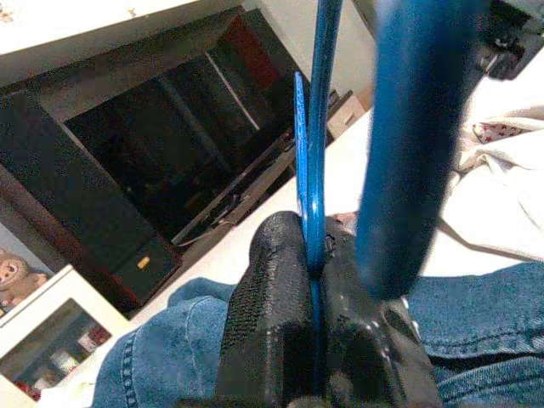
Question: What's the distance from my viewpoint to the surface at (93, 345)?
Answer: About 1.089 metres.

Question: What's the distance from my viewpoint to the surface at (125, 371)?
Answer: About 0.259 metres.

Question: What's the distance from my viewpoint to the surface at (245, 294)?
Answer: About 0.067 metres.

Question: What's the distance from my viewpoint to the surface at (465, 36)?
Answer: About 0.044 metres.

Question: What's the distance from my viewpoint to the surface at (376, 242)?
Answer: About 0.062 metres.

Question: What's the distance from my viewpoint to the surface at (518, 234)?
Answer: About 0.212 metres.

